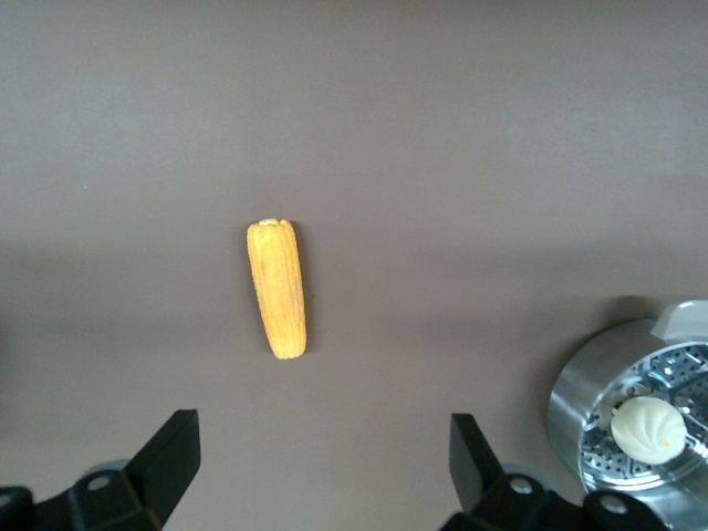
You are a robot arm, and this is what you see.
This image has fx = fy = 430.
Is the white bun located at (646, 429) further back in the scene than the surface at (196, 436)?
Yep.

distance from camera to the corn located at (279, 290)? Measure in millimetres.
Close to 451 millimetres.

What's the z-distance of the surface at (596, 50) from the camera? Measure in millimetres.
Around 446 millimetres.

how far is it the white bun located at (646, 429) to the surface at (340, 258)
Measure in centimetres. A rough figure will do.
It comes to 41 centimetres.

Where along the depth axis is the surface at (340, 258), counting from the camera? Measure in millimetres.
Looks like 490 millimetres.

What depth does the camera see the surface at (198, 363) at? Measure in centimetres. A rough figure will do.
It's about 51 centimetres away.

